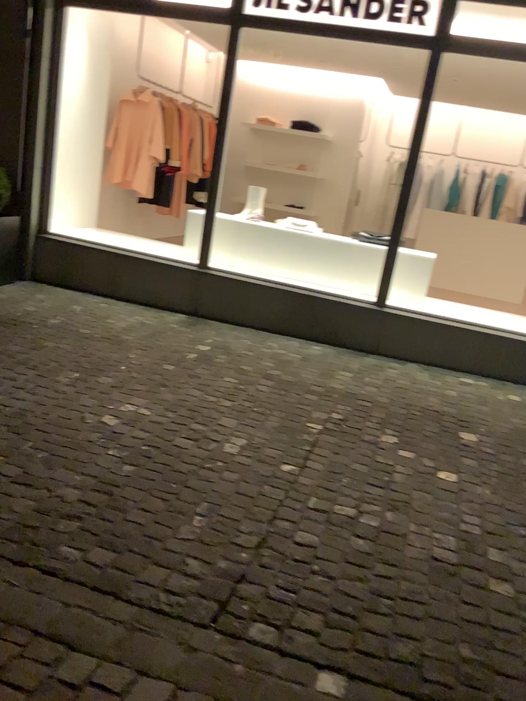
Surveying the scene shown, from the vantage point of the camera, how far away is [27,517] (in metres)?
2.37

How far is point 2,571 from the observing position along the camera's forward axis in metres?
2.07

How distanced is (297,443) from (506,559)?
1163 millimetres

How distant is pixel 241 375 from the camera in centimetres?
419

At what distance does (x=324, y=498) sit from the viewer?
2.84m

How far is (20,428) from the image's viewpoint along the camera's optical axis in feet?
9.95

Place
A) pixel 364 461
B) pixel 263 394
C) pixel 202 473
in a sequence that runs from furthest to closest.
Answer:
pixel 263 394
pixel 364 461
pixel 202 473

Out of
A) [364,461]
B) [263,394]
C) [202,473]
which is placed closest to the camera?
[202,473]

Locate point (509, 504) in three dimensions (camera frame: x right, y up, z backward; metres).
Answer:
(1.14, -0.72, -3.00)

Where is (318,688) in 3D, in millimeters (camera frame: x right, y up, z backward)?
(154, -934, -1792)

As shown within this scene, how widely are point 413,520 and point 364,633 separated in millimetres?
799

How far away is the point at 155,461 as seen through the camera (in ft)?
9.57

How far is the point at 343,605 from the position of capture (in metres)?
2.16

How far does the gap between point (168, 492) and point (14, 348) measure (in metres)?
1.90

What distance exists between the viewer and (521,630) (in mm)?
2155

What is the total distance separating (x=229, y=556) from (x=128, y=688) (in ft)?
2.23

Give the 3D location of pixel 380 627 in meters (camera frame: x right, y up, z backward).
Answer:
(0.38, -0.89, -2.08)

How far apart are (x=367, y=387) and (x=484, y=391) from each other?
94 cm

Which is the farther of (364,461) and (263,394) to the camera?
(263,394)

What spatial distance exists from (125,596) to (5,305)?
3.48 m

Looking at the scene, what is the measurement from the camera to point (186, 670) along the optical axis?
1.80 metres
